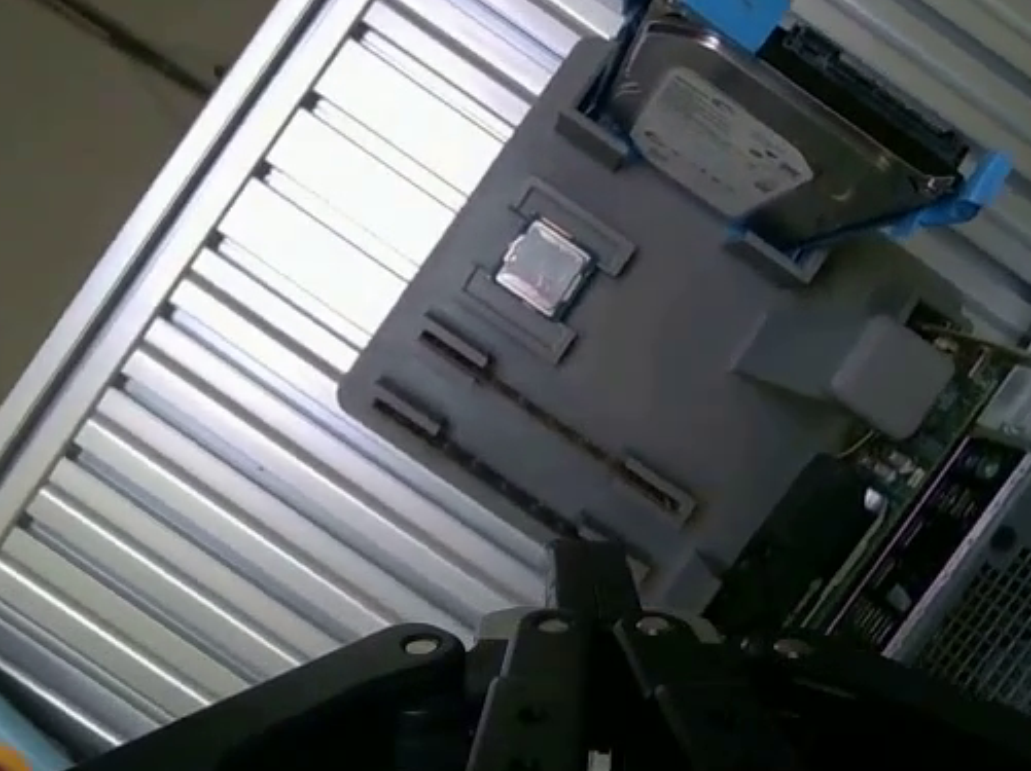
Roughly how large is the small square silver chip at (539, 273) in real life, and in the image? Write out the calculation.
Real span ≈ 3.5 cm
Edges: (522, 301), (566, 234)
Span in the image = √((566 − 522)² + (301 − 234)²) = 80 px
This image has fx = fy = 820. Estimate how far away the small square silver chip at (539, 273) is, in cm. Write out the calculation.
Depth = focal length × real span ÷ span in the image = 820 × 3.5 ÷ 80 = 35.9 cm
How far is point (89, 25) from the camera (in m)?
1.118
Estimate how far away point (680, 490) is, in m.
0.352
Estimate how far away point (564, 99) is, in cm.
36.8
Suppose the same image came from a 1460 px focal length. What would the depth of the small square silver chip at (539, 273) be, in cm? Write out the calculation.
Depth = focal length × real span ÷ span in the image = 1460 × 3.5 ÷ 80 = 63.9 cm
